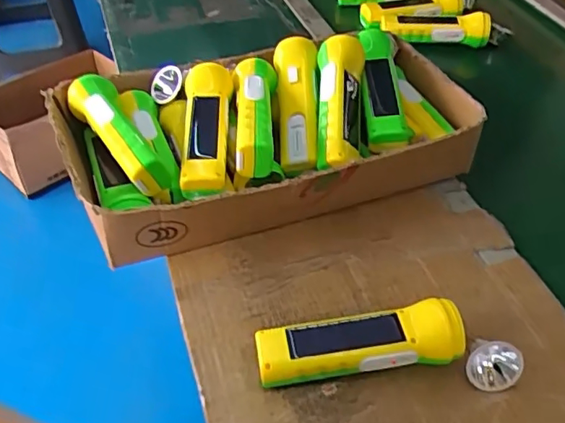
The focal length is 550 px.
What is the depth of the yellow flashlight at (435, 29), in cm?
86.7
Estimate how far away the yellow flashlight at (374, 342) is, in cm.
44.8
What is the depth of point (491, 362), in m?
0.439
